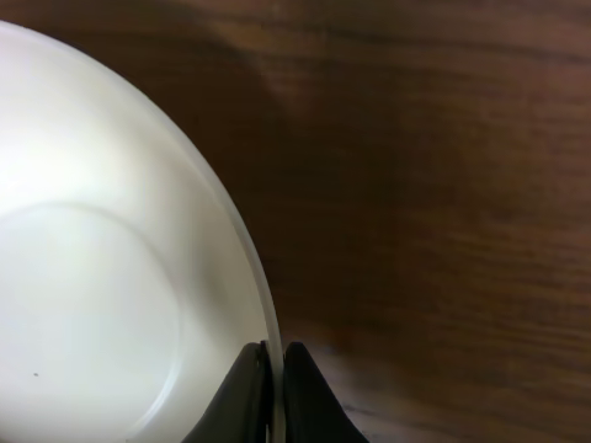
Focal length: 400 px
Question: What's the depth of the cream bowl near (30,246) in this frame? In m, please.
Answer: 0.133 m

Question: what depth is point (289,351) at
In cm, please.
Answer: 8.4 cm

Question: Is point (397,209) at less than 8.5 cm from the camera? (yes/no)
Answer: no

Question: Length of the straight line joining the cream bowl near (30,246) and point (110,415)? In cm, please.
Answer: 6.5 cm

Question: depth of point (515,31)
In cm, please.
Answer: 14.5 cm

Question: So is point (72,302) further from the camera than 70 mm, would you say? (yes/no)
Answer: yes

